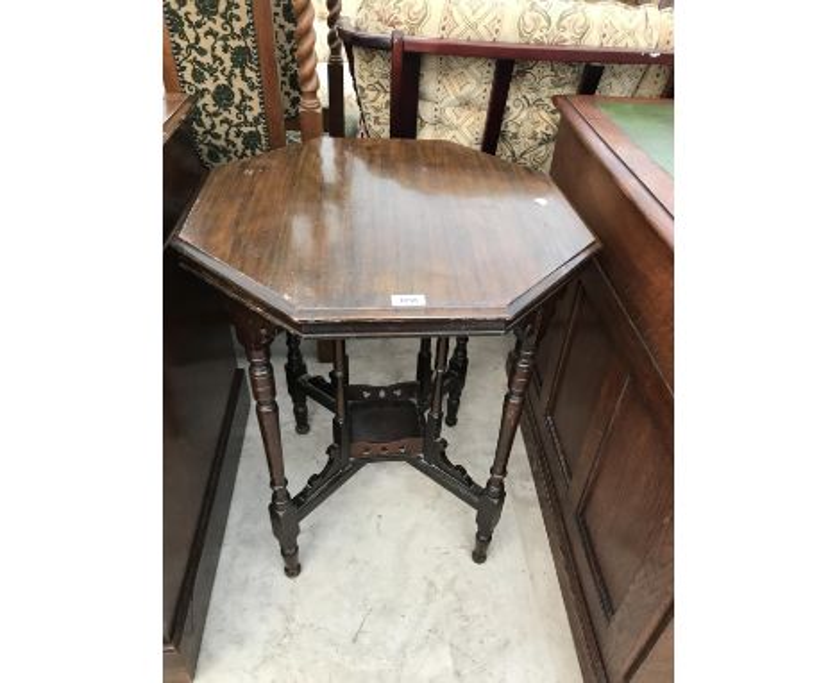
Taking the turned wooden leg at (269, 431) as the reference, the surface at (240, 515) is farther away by 0.4 metres.
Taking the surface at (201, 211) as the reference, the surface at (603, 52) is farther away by 0.5 metres.
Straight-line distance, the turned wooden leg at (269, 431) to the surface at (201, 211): 0.5 metres.
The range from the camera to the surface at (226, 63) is 1.7 metres.
